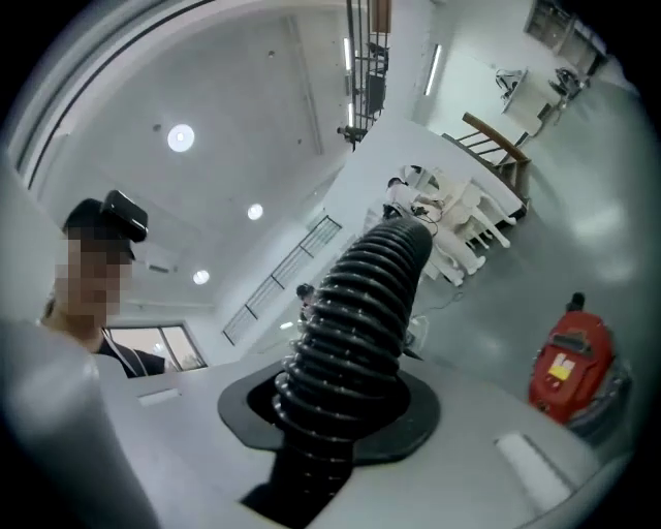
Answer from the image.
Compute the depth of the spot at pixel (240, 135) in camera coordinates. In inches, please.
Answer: 136.8 inches or so.
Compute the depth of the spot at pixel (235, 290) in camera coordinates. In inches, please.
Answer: 227.9 inches or so.
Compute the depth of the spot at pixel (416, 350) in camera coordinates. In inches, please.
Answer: 62.4 inches or so.
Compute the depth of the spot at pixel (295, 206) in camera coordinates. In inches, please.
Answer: 253.1 inches or so.
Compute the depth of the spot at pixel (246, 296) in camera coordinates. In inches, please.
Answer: 223.2 inches or so.
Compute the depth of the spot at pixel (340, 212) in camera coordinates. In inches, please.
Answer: 180.8 inches or so.
